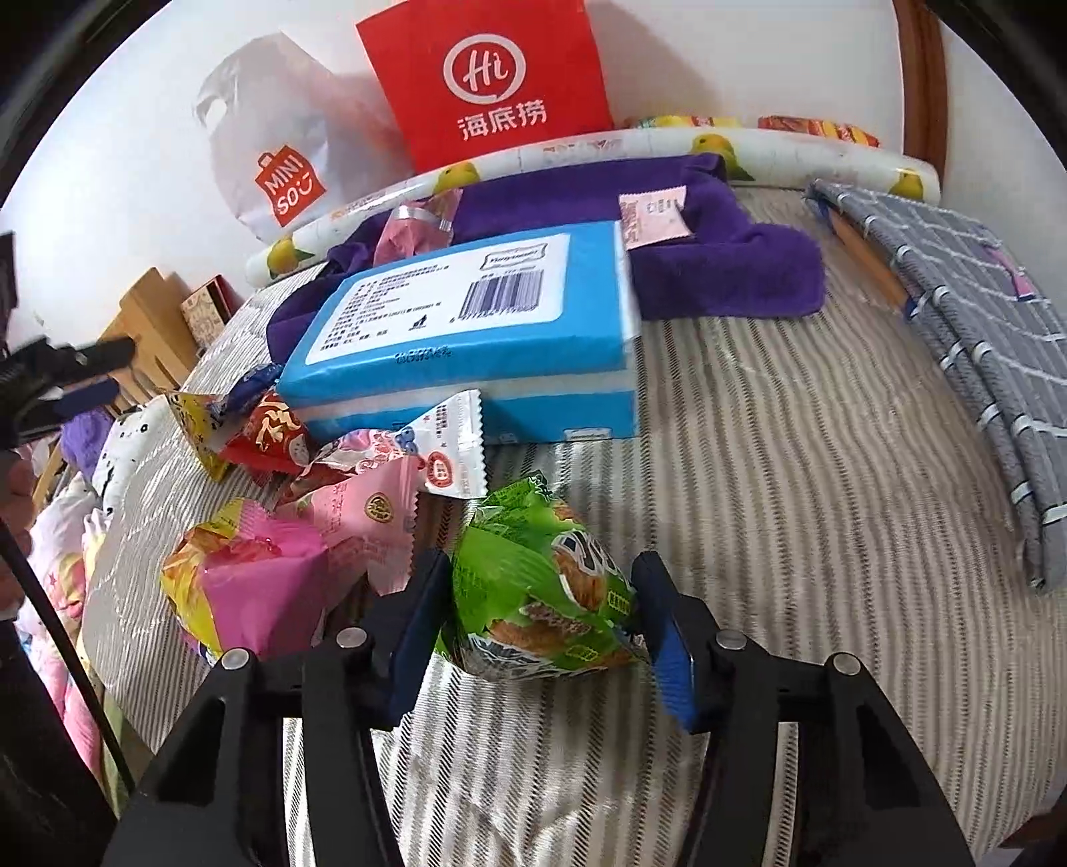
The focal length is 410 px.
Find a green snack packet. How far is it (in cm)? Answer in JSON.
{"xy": [542, 600], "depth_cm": 8.4}
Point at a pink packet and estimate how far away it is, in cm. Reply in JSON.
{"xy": [365, 516], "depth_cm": 13.2}
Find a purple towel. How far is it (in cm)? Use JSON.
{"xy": [739, 269], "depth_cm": 17.8}
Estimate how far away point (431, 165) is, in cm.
37.4
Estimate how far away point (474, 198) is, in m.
0.34
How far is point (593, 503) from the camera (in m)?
0.15
